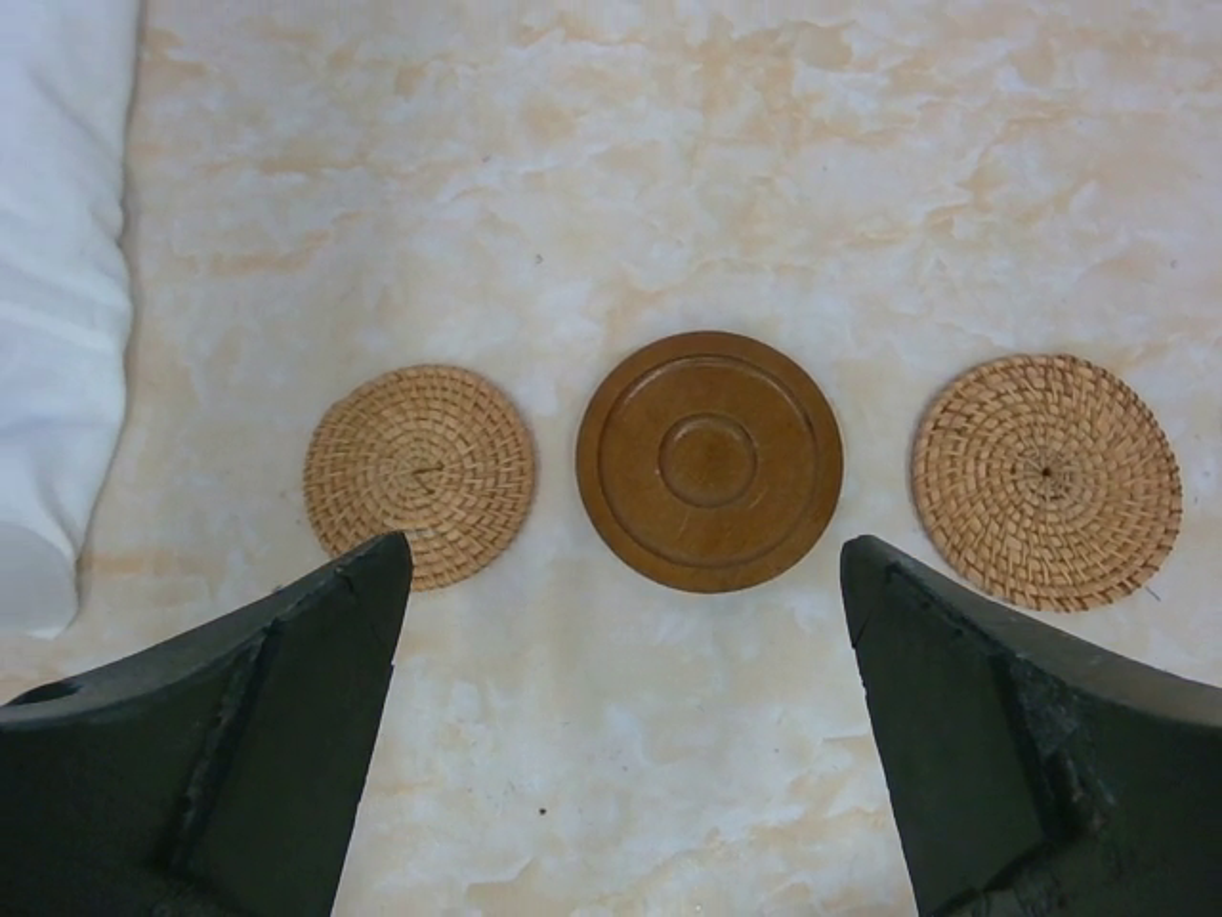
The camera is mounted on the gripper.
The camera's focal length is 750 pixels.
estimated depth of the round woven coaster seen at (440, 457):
0.32 m
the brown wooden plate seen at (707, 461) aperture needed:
0.11 m
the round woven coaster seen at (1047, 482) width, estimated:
0.11 m
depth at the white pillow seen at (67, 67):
0.34 m
